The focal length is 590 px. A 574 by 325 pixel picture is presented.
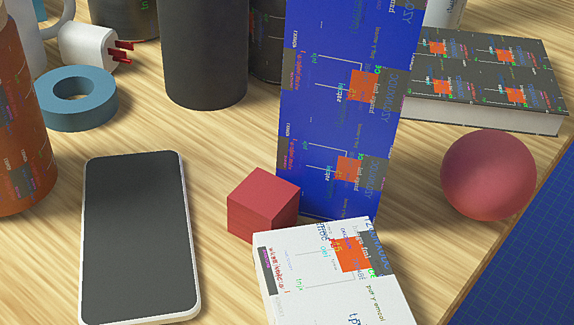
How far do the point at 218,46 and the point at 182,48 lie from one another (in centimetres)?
2.8

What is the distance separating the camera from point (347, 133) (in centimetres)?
35.1

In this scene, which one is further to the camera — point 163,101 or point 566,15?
point 566,15

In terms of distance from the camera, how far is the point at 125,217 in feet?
1.283

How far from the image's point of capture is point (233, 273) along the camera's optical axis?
0.373 meters

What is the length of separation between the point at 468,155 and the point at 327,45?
13.3 cm

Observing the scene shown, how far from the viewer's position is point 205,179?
43.2 cm

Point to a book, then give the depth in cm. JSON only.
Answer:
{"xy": [483, 83], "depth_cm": 50.0}

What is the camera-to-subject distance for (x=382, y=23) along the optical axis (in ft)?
0.980

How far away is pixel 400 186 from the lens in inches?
17.27

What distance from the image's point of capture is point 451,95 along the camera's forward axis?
1.589 feet

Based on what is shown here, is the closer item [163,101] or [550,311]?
[163,101]

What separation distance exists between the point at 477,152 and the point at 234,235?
169 mm

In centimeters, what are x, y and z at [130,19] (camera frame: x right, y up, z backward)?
(-14.2, 12.9, -53.4)

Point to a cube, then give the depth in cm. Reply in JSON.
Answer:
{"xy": [261, 205], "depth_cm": 37.0}

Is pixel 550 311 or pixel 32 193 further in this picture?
pixel 550 311

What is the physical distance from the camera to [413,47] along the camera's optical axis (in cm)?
30.3

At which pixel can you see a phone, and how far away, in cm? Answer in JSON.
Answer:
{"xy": [136, 242], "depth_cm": 37.6}

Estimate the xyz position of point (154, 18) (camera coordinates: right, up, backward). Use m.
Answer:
(-0.122, 0.133, -0.544)

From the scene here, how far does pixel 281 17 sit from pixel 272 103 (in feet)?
0.241
